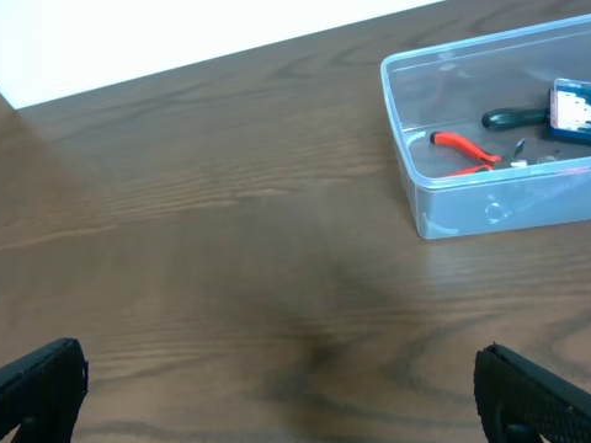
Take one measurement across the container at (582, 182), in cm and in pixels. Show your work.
True size ≈ 19.6 cm
Edge pixels: (524, 28), (557, 222)
Size in the image = √((557 − 524)² + (222 − 28)²) = 197 px
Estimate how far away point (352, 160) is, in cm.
47.7
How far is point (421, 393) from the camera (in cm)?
31.1
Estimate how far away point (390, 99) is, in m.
0.374
